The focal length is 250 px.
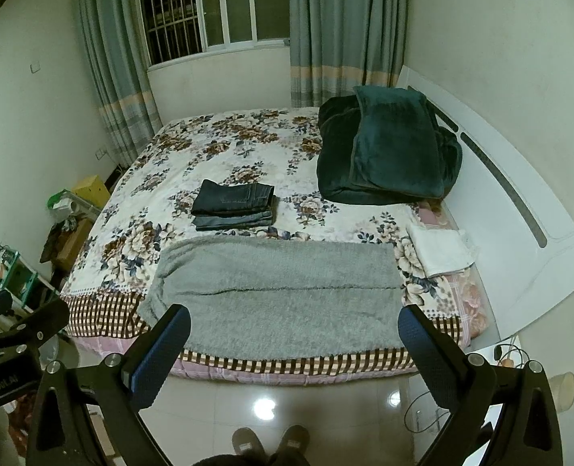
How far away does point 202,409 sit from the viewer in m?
0.930

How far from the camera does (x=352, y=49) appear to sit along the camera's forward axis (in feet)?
4.868

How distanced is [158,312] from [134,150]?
2.166 meters

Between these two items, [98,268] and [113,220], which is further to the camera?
[113,220]

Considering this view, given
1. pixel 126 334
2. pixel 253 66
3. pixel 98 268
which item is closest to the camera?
pixel 126 334

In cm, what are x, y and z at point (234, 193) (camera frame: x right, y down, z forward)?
(-21.5, -16.3, 99.8)

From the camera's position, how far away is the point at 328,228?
3.266 ft

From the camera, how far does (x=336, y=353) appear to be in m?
0.671

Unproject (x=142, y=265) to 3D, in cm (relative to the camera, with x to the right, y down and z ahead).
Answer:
(-59.2, 13.3, 89.2)

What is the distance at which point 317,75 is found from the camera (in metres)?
1.668

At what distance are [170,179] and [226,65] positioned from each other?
119.5cm

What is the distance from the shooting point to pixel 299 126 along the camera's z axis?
5.074 ft

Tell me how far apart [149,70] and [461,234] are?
2681 mm

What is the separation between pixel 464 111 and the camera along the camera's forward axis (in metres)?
0.894

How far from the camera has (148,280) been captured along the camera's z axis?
0.846 meters

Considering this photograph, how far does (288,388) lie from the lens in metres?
1.006

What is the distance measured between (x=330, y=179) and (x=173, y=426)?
4.683 ft

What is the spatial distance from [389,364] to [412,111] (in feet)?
3.589

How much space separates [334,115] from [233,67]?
1170 mm

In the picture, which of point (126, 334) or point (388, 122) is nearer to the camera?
point (126, 334)

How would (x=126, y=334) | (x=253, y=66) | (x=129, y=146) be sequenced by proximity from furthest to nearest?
1. (x=129, y=146)
2. (x=253, y=66)
3. (x=126, y=334)

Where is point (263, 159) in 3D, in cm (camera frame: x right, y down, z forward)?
(-13.1, -39.9, 131.1)

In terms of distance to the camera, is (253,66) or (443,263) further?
(253,66)
